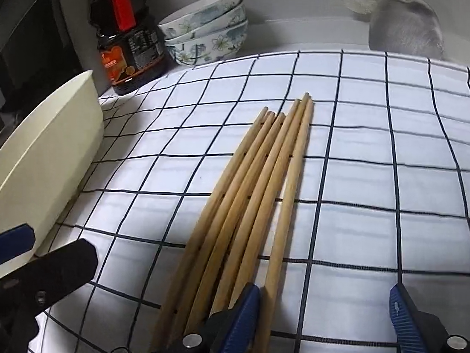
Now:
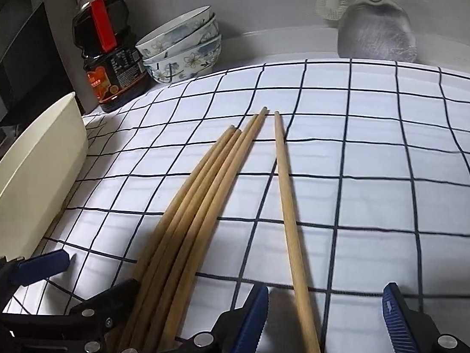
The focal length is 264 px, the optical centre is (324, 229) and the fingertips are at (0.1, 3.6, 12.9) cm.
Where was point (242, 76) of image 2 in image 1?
[276, 61]
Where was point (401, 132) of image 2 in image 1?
[440, 126]
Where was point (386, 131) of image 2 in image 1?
[427, 123]
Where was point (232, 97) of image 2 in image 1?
[267, 81]
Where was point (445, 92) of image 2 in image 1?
out of view
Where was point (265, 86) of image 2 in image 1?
[302, 73]
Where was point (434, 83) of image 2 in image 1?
[463, 82]
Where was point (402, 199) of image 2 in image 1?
[452, 187]
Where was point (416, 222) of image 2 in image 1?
[466, 209]
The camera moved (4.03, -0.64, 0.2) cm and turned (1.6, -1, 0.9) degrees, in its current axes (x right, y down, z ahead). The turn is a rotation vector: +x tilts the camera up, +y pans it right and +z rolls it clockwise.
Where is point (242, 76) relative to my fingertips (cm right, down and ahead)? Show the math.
In image 1: (276, 61)
Lens distortion: too large to triangulate
Estimated depth ≈ 24.3 cm
Right of the camera ≈ -9.0 cm
Down from the camera ≈ -16.8 cm
From the fingertips = (right, down, depth) - fingertips = (-9.0, -16.8, 24.3) - (0.1, 3.6, 12.9) = (-9.1, -20.4, 11.4) cm
Between the fingers? no
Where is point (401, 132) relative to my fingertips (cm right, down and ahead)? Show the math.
In image 1: (440, 126)
Lens distortion: too large to triangulate
Estimated depth ≈ 20.0 cm
Right of the camera ≈ 6.4 cm
Down from the camera ≈ -8.0 cm
From the fingertips = (right, down, depth) - fingertips = (6.4, -8.0, 20.0) - (0.1, 3.6, 12.9) = (6.3, -11.6, 7.1) cm
Between the fingers? no
